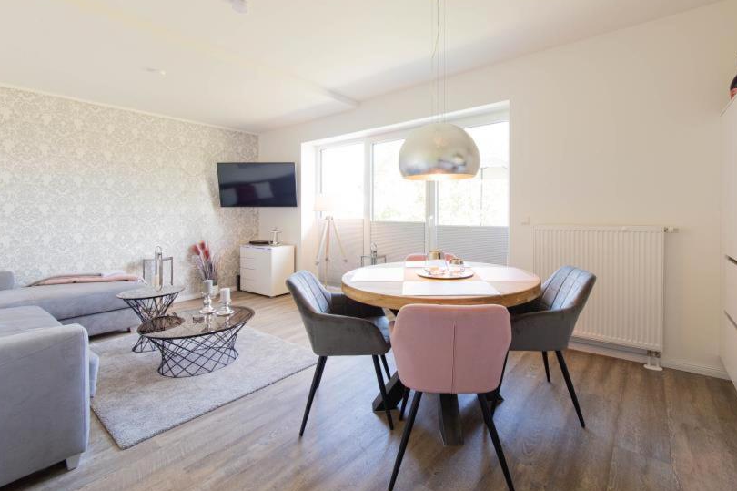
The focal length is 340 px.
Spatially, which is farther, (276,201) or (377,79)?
(276,201)

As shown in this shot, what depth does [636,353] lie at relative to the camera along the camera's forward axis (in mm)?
2489

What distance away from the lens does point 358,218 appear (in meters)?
4.84

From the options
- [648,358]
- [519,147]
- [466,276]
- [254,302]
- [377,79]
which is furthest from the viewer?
[254,302]

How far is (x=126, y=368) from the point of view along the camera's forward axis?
114 inches

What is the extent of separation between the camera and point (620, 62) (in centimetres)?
236

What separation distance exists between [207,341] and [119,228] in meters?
2.36

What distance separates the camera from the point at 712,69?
79.5 inches

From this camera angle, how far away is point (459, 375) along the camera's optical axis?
4.54ft

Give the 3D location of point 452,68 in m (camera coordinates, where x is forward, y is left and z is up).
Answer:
(3.17, -0.83, 1.72)

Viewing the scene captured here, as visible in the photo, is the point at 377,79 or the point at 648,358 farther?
the point at 377,79

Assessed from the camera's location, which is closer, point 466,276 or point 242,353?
point 466,276

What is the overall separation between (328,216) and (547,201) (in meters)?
3.13

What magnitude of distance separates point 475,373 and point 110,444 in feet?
6.27

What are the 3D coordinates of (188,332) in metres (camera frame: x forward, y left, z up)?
(2.52, 1.20, -0.58)

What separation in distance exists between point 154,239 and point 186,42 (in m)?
2.85

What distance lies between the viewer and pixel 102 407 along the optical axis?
2329mm

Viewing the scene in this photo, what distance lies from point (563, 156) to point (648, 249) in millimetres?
957

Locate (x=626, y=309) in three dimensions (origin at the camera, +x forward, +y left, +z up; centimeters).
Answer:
(243, -195, -48)

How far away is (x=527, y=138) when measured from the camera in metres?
2.90

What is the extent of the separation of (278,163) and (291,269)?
1.59 meters

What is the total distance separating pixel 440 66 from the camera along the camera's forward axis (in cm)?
312

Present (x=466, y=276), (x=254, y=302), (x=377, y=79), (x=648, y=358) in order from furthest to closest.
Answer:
(x=254, y=302)
(x=377, y=79)
(x=648, y=358)
(x=466, y=276)
